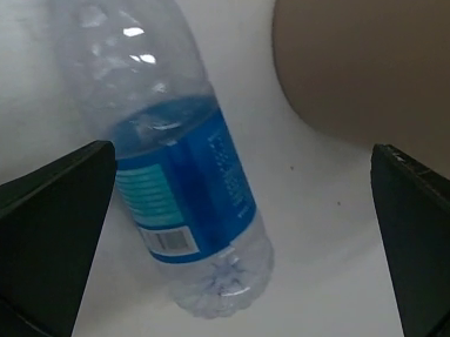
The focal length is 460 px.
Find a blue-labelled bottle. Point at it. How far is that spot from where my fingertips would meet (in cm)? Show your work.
Where the fingertips would meet: at (240, 153), depth ≈ 14.9 cm
Blue-labelled bottle: at (128, 56), depth ≈ 21.2 cm
Ahead = object depth - fingertip depth = 21.2 - 14.9 = 6.3 cm
Right of the fingertips ≈ -5.3 cm
Down from the fingertips ≈ -3.7 cm
Straight-line distance = √(ahead² + right² + down²) = √(6.3² + (-5.3)² + (-3.7)²) = 9.0 cm
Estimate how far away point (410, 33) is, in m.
0.20
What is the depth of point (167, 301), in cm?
28.7
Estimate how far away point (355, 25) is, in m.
0.24
